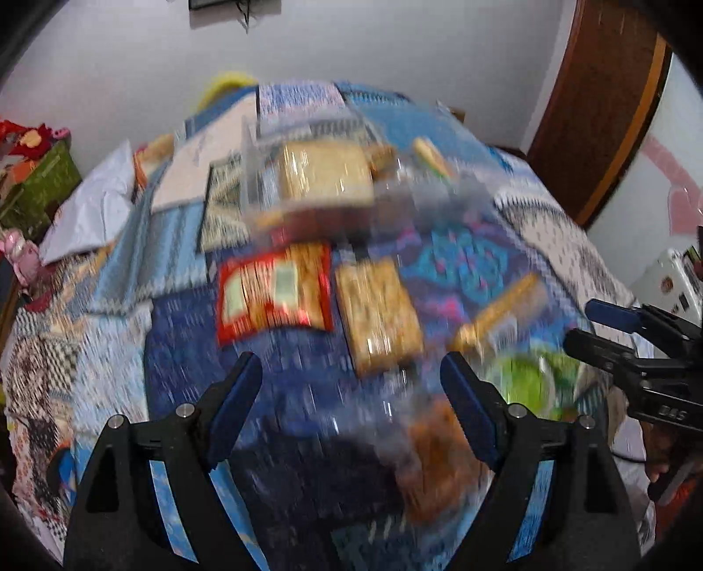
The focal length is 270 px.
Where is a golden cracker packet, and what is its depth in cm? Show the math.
Position in the image: (378, 308)
Edges: (366, 260), (392, 368)
Size in pixels = √((392 − 366)² + (368 − 260)²) = 111 px
Actual size ≈ 7.9 cm
Depth = focal length × actual size / size in pixels = 270 × 7.9 / 111 = 19.2 cm
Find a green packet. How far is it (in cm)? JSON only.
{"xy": [532, 382], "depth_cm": 13.4}
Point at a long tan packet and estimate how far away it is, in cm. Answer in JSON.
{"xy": [501, 308], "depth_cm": 17.9}
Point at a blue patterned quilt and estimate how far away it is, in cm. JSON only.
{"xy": [185, 334], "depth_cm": 19.3}
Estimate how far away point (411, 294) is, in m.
0.220
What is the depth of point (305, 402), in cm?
16.2
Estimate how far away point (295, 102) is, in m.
0.419
